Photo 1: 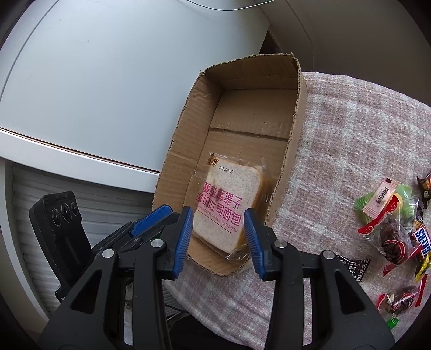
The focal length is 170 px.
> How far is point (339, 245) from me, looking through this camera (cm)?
13.0
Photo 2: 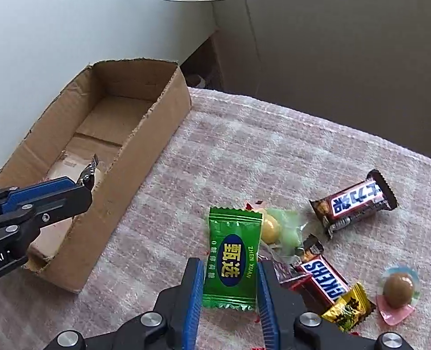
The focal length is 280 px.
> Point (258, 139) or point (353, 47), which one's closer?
point (258, 139)
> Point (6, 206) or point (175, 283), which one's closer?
point (6, 206)
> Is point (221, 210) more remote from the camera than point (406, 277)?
no
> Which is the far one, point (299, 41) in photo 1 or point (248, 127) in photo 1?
point (299, 41) in photo 1
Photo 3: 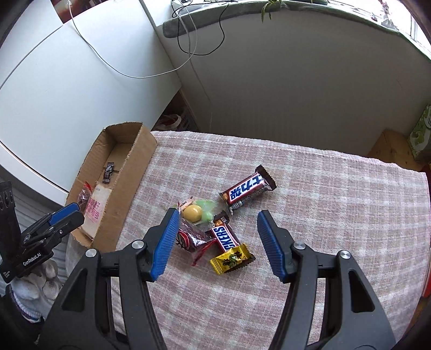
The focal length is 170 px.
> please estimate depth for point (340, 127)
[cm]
54.5
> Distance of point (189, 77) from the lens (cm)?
61.2
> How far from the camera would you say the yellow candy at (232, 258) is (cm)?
17.7
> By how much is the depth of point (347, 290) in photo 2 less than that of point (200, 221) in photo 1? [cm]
3.8
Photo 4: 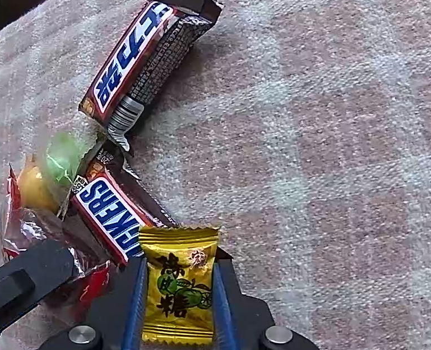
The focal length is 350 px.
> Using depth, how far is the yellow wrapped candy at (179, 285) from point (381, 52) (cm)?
11.4
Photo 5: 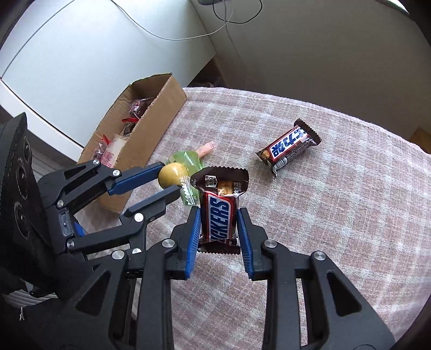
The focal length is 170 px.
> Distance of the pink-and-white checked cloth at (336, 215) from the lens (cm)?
13.8
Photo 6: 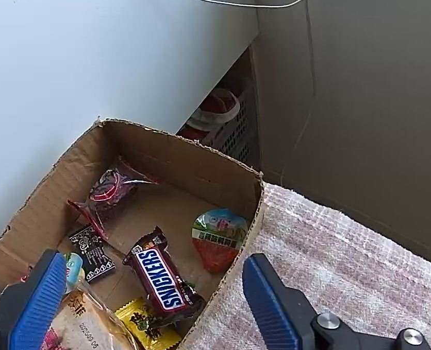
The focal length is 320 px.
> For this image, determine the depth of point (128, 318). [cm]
21.3
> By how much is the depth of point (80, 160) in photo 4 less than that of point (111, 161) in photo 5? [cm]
7.8
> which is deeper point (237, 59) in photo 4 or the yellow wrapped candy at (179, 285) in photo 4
point (237, 59) in photo 4
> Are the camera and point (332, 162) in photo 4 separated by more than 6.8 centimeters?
yes
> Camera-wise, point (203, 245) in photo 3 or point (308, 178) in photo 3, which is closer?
point (203, 245) in photo 3
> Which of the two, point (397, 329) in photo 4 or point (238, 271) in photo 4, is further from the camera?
point (238, 271) in photo 4
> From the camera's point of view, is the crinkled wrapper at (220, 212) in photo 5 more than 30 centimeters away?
no
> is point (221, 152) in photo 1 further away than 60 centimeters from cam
no
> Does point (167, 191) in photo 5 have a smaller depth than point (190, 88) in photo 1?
yes
